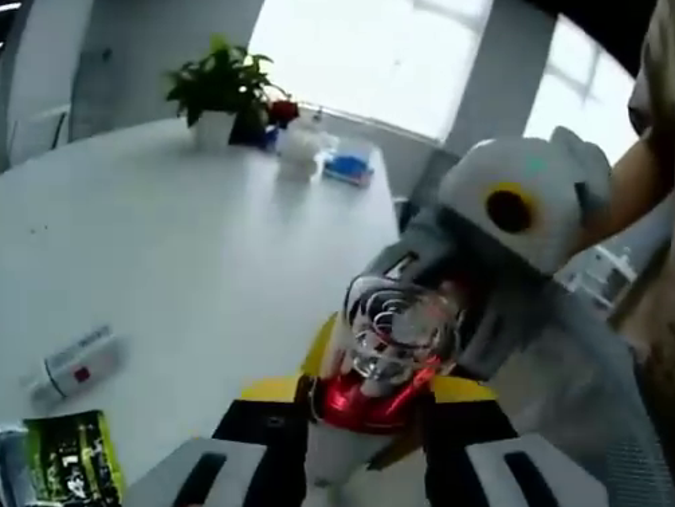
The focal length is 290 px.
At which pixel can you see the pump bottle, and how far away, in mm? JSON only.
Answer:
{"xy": [369, 388], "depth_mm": 90}

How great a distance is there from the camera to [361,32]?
1.68 meters

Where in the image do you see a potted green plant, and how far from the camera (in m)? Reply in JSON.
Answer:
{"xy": [219, 89], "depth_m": 0.687}

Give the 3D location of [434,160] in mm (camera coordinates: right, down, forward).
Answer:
(749, -733, 2051)

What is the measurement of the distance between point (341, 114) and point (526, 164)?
2.14m

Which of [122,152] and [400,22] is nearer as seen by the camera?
[122,152]

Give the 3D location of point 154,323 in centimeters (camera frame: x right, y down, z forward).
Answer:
(-18.6, 7.0, 23.9)

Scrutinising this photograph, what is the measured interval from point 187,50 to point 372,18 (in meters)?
1.54

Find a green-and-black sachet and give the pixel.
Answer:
(53, 468)

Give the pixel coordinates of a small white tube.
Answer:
(73,365)

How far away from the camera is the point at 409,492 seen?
15.8 cm

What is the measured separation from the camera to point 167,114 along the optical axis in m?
1.96

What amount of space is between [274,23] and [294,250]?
225.9 cm

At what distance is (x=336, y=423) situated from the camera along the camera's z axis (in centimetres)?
9.3

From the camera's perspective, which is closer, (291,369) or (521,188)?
(521,188)

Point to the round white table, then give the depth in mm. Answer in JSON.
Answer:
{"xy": [165, 259], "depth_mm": 325}

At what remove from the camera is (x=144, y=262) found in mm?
307

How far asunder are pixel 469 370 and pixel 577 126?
9.200 ft

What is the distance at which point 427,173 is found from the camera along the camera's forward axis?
2120mm

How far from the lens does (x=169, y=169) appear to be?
0.59 metres

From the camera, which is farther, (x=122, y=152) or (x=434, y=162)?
(x=434, y=162)

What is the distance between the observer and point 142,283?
276mm
